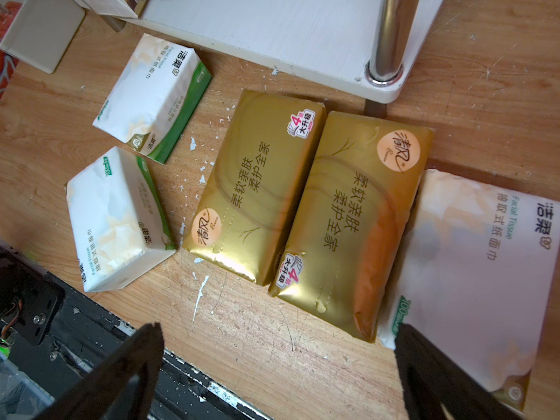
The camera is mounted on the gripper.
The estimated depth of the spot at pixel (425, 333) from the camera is 16.6 cm.
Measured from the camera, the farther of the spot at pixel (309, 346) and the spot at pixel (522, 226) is the spot at pixel (309, 346).
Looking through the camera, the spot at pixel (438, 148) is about 23.9 cm away.
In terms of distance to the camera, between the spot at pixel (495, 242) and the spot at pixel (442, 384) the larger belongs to the spot at pixel (495, 242).
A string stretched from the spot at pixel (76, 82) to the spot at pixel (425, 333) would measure 60.6 cm.
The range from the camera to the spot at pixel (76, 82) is 41.8 cm.
